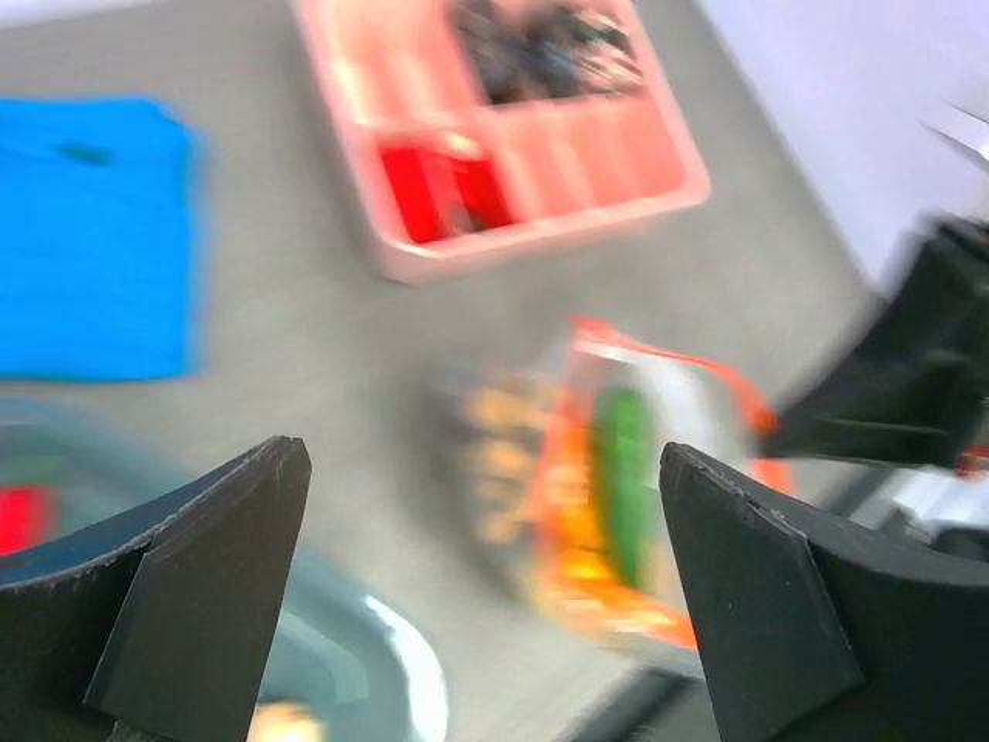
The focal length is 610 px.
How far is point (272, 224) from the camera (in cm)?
49.2
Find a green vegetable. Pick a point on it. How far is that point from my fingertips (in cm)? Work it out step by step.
Where the fingertips would meet: at (482, 448), depth ≈ 14.9 cm
Green vegetable: at (623, 425), depth ≈ 36.6 cm
Forward = object depth − fingertip depth = 36.6 − 14.9 = 21.7 cm
Right of the fingertips ≈ 8.0 cm
Down from the fingertips ≈ 1.3 cm
Distance = √(forward² + right² + down²) = √(21.7² + 8.0² + 1.3²) = 23.2 cm
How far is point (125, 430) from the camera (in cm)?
42.1
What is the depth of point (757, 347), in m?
0.639
